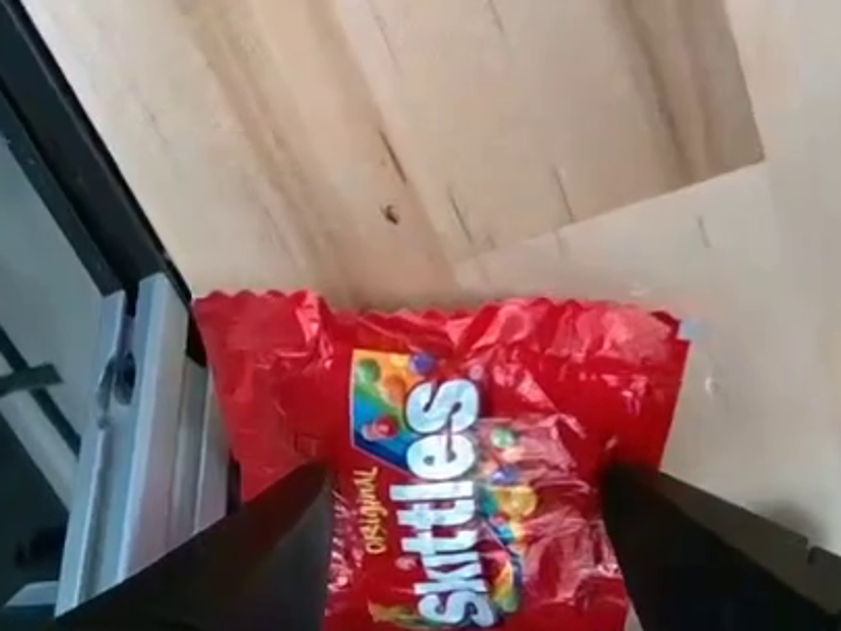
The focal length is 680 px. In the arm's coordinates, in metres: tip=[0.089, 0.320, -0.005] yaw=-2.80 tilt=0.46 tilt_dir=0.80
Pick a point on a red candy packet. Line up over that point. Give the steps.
Red candy packet: at (465, 413)
Where the gripper would land: (486, 487)
Offset right in the image ≈ -0.003 m
Offset up in the image ≈ 0.015 m
Image right, in the arm's axes = (cos(yaw), sin(yaw)) = (cos(-2.80), sin(-2.80)) = (-0.942, -0.335)
Image up, in the arm's axes = (-sin(yaw), cos(yaw)) = (0.335, -0.942)
Move = offset right · image right + offset up · image up = -0.003 · (-0.942, -0.335) + 0.015 · (0.335, -0.942) = (0.008, -0.013) m
Goal = tip + move = (0.089, 0.320) + (0.008, -0.013) = (0.097, 0.307) m
Length of the move = √(0.008² + (-0.013)²) = 0.015 m
Lined up to begin with (within 0.02 m)? 0.015 < 0.02, so yes
